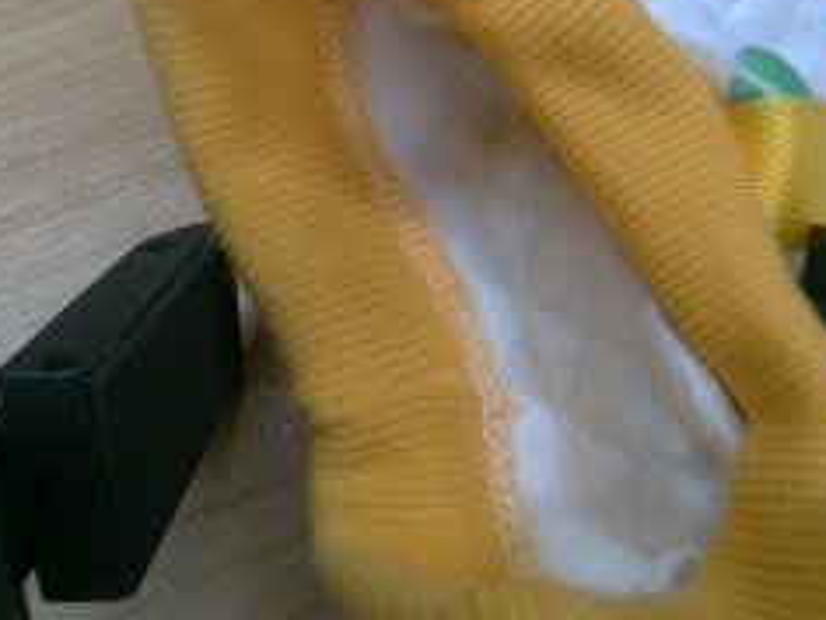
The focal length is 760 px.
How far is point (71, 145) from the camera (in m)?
0.114
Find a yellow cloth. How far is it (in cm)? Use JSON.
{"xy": [813, 576], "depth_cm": 6.5}
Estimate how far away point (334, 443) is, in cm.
7.4
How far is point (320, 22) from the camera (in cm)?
7.8
